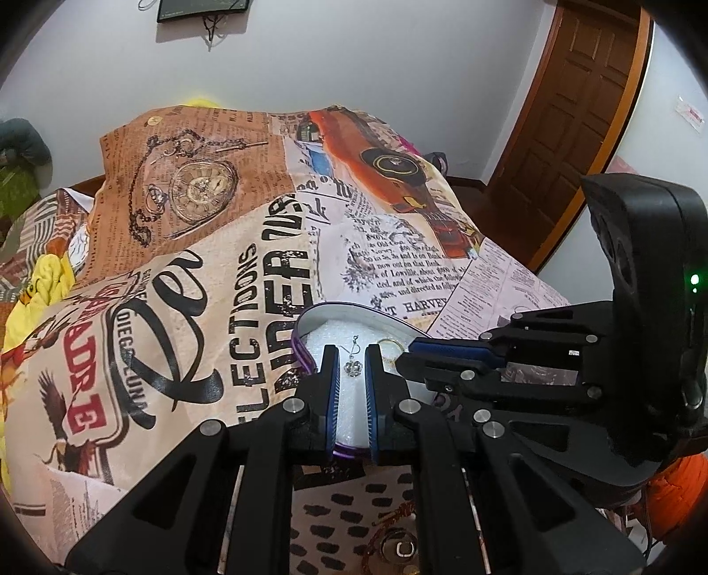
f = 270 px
What is the depth value of the spotted cloth @ x=340, y=508? around 11 centimeters
please estimate depth for the spot at x=123, y=251 around 33 centimeters
Tell me which of the spot at x=490, y=133 and the spot at x=372, y=492 is more distant from the lens. the spot at x=490, y=133
closer one? the spot at x=582, y=334 / the spot at x=521, y=99 the spot at x=582, y=334
